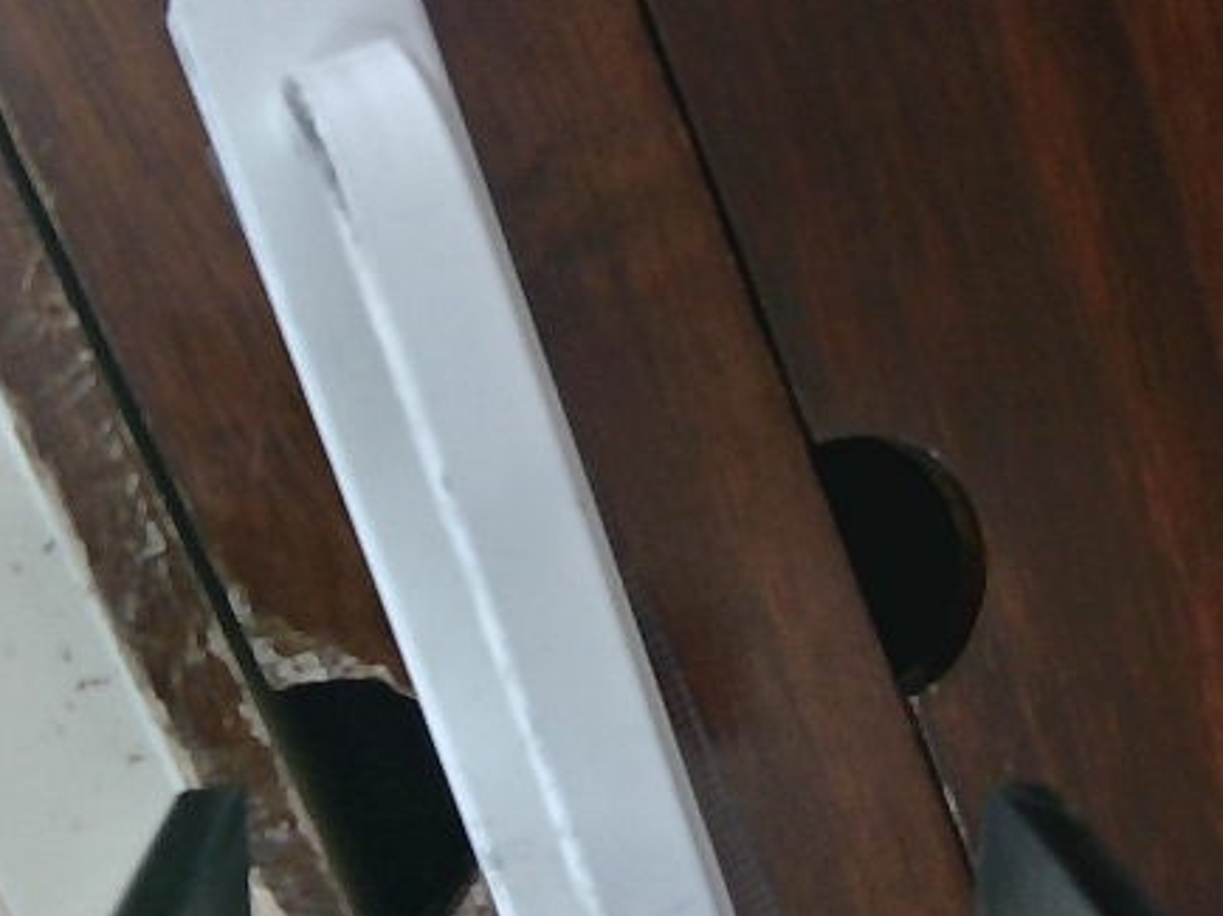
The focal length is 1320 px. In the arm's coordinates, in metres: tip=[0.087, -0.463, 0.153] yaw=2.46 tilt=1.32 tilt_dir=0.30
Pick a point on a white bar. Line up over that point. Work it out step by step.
White bar: pixel (300, 23)
Spot straight below the gripper: (608, 792)
Offset right in the picture: about -0.089 m
Offset up in the picture: about 0.043 m
Picture right, in the arm's axes = (cos(yaw), sin(yaw)) = (cos(2.46), sin(2.46)) = (-0.777, 0.630)
Picture up, in the arm's axes = (-sin(yaw), cos(yaw)) = (-0.630, -0.777)
Move = offset right * picture right + offset up * picture up = -0.089 * (-0.777, 0.630) + 0.043 * (-0.630, -0.777) = (0.042, -0.089) m
Goal = tip + move = (0.087, -0.463) + (0.042, -0.089) = (0.129, -0.552) m
Length of the move = sqrt(0.042^2 + (-0.089)^2) = 0.098 m
Lined up before the move (within 0.02 m)? 0.098 >= 0.02, so no
